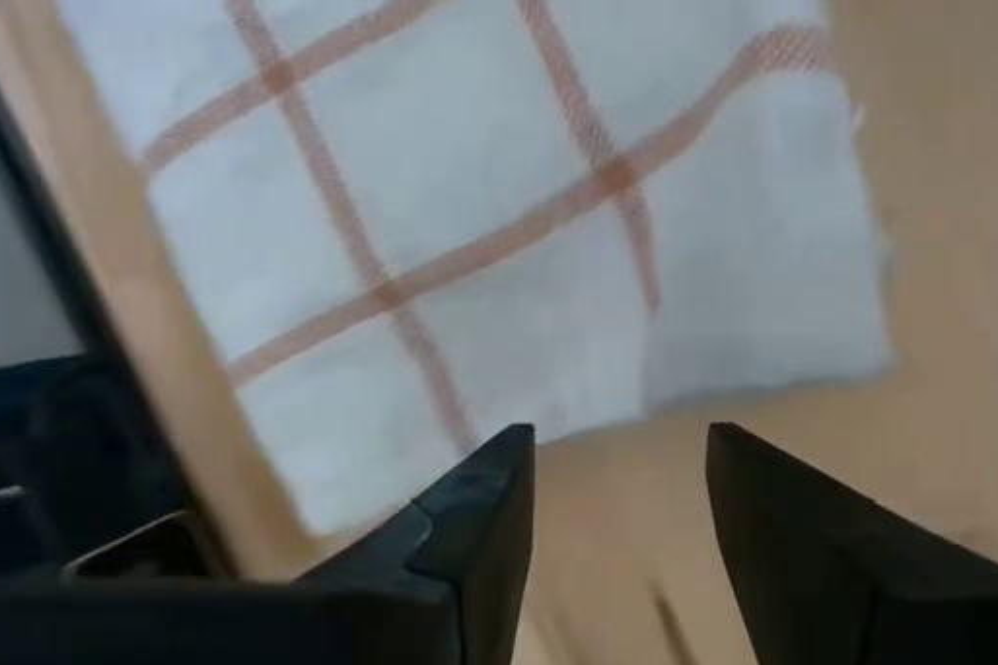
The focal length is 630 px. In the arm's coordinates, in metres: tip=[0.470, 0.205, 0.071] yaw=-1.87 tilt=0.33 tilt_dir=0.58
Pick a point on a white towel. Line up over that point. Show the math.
White towel: pixel (512, 201)
Where the gripper would land: (670, 381)
Offset right in the picture ≈ -0.045 m
Offset up in the picture ≈ 0.050 m
Picture right, in the arm's axes = (cos(yaw), sin(yaw)) = (cos(-1.87), sin(-1.87)) = (-0.295, -0.956)
Picture up, in the arm's axes = (-sin(yaw), cos(yaw)) = (0.956, -0.295)
Move = offset right · picture right + offset up · picture up = -0.045 · (-0.295, -0.956) + 0.050 · (0.956, -0.295) = (0.061, 0.028) m
New position = tip + move = (0.470, 0.205) + (0.061, 0.028) = (0.531, 0.233) m
Distance to move = √(0.061² + 0.028²) = 0.067 m
Lined up to begin with (within 0.02 m)? 0.067 ≥ 0.02, so no
